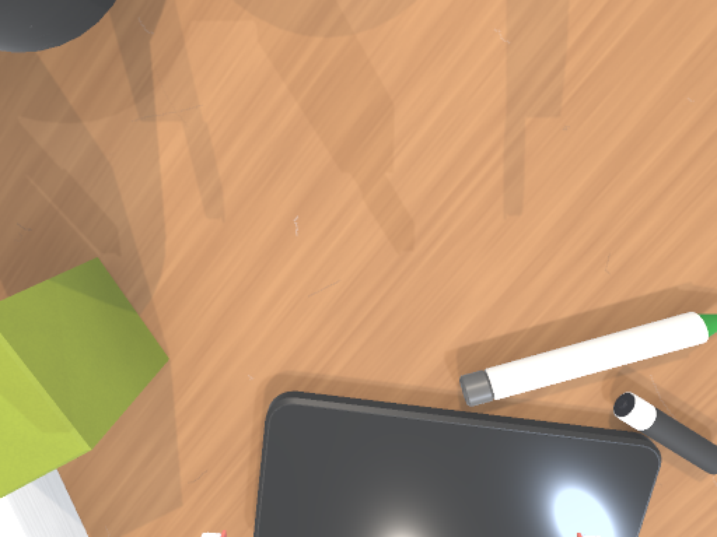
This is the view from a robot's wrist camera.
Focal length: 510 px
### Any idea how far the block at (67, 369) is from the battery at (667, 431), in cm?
19.6

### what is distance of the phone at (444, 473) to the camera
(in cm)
18.9

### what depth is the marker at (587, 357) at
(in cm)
17.5

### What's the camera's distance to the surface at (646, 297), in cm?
18.1

